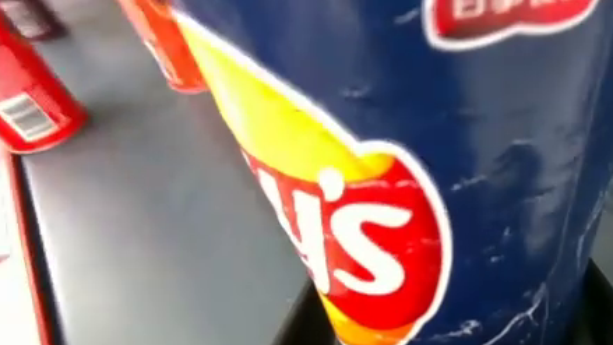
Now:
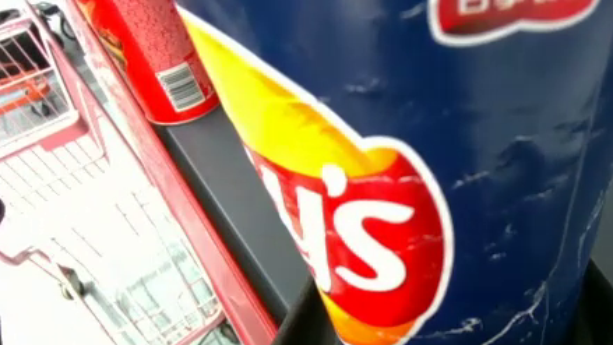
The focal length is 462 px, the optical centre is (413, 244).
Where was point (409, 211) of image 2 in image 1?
moved
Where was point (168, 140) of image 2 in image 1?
[22, 168]
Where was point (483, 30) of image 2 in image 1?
moved
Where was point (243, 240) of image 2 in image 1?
[51, 276]
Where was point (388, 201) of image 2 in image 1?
moved
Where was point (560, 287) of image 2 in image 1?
on the gripper
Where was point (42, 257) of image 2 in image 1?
hidden
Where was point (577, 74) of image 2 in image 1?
on the gripper
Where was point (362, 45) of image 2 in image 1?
on the gripper
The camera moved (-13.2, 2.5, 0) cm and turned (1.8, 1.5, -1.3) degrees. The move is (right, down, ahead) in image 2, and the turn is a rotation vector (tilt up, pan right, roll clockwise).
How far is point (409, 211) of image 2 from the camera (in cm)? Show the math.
Same point in image 1: it moved, so can't triangulate
Depth ≈ 5.3 cm
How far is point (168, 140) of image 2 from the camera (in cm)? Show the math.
Same point in image 1: (22, 168)
Lens distortion: small
With the camera's turn undone = (22, 168) rotated by (-1.8, -1.5, 1.3) degrees = (5, 172)
Disparity in x = 5 − 168 = -163 px
Pixels from centre = 5 − 413 = -408 px
Depth = (focal length × move right − pixels from centre × move ahead) ÷ disparity = (462 × (-13.2) − (-408) × 0) ÷ (-163) = (-6098.4 − 0) ÷ (-163) = -6098.4 ÷ (-163) = 37.4 cm
